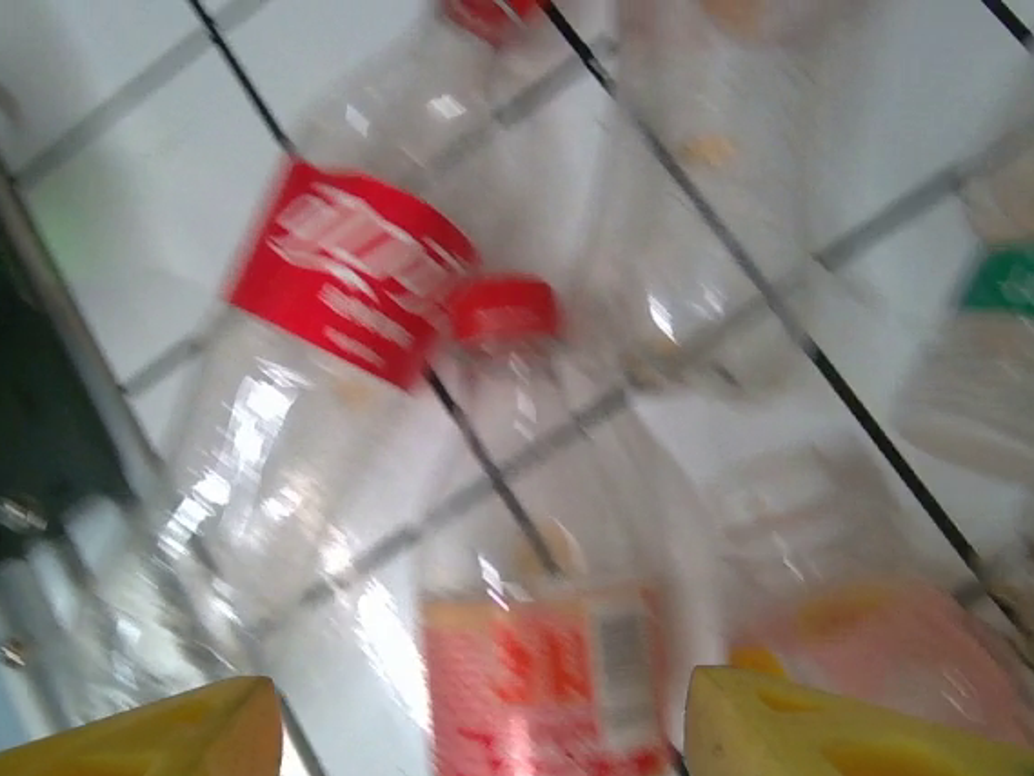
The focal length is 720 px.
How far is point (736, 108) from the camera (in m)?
0.223
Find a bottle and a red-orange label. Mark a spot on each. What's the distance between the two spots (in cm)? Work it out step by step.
Bottle: pixel (542, 600), depth: about 16.4 cm
Red-orange label: pixel (546, 689), depth: about 16.0 cm
Offset in the image plane: about 1.9 cm
Depth offset = 16.4 - 16.0 = 0.4 cm
Total distance = sqrt(offset in the image plane^2 + depth offset^2) = sqrt(1.9^2 + 0.4^2) = 1.9 cm
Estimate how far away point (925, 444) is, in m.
0.188
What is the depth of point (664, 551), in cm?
21.5
